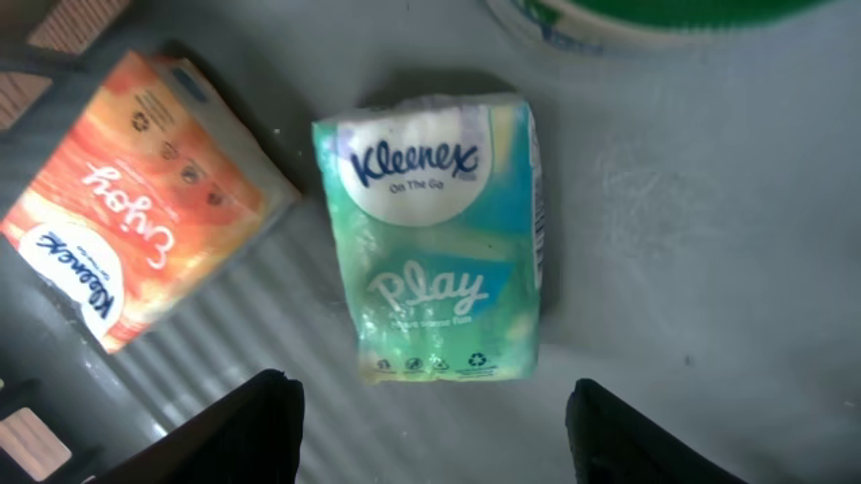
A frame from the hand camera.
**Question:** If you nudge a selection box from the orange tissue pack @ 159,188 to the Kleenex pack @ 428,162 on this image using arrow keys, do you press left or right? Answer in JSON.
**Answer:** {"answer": "right"}

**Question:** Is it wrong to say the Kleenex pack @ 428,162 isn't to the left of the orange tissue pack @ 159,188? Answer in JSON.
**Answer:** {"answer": "no"}

